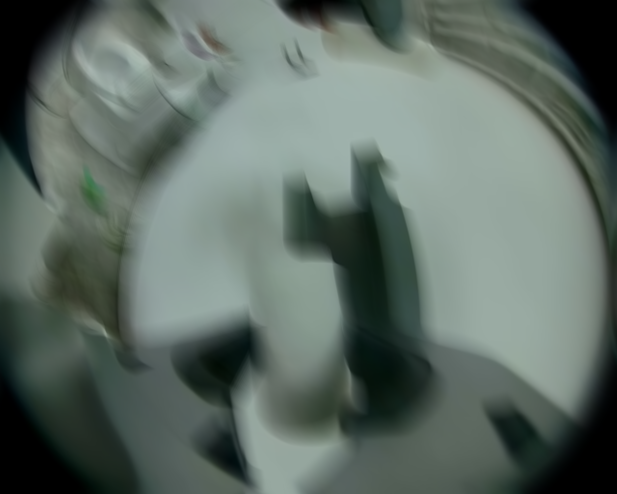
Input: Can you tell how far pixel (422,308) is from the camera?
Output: 71mm.
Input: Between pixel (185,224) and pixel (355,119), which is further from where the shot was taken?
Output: Pixel (185,224).
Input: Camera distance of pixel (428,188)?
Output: 181mm.
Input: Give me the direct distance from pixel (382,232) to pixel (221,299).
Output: 273mm.
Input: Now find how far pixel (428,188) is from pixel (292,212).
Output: 220mm.
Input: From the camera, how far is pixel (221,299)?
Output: 235mm.
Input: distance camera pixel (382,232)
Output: 90mm.
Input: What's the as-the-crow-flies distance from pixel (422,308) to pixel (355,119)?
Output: 392mm.
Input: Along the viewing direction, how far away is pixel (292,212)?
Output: 127mm.
